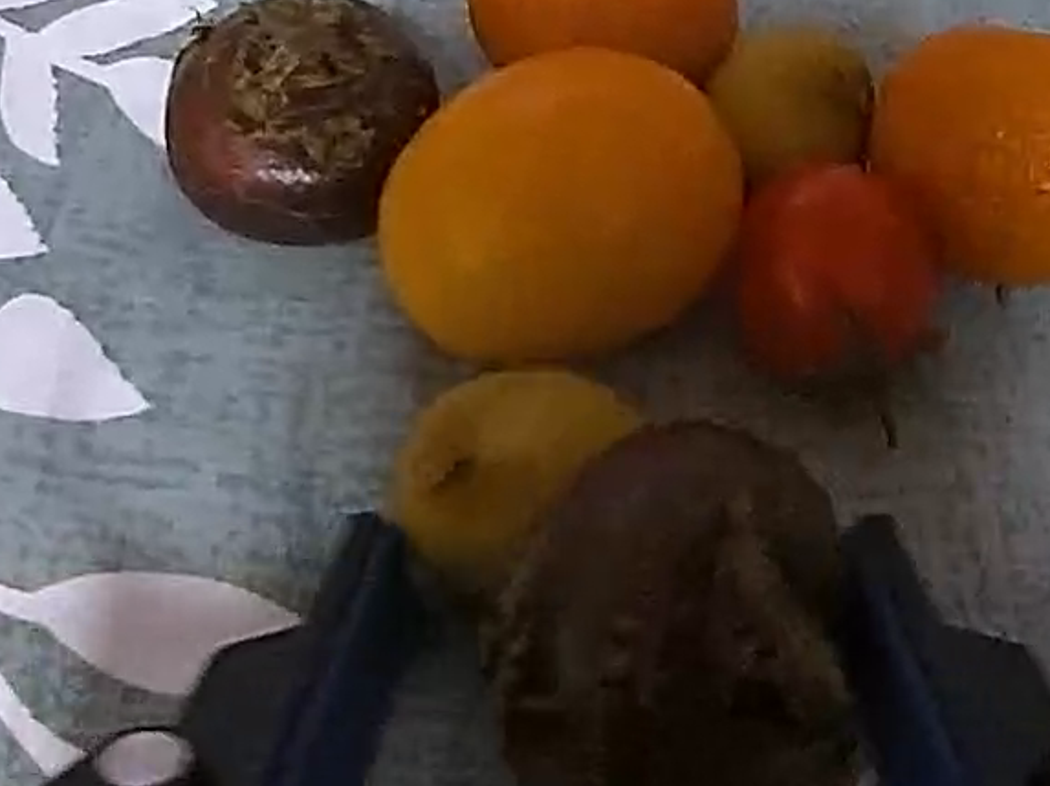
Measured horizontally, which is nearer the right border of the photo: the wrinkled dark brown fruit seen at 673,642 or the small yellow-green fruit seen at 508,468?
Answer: the wrinkled dark brown fruit
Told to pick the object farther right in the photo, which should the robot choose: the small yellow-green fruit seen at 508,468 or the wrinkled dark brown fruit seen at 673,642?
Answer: the wrinkled dark brown fruit
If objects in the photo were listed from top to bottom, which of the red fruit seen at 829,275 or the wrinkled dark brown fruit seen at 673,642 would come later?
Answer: the wrinkled dark brown fruit
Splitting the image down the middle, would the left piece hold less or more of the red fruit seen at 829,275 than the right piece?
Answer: less
